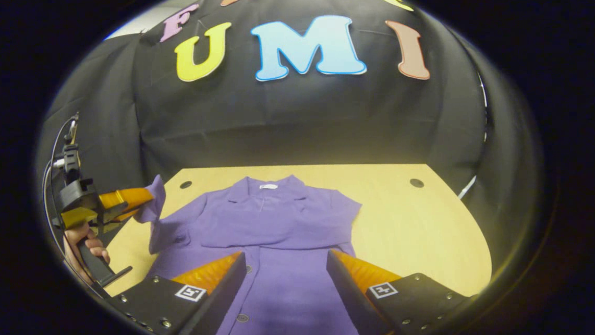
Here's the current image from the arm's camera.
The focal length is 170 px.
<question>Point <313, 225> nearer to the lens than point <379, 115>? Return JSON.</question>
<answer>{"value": true}</answer>
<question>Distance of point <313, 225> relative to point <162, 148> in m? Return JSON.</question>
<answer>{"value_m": 0.827}</answer>
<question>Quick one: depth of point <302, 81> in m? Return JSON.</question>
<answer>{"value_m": 0.461}</answer>
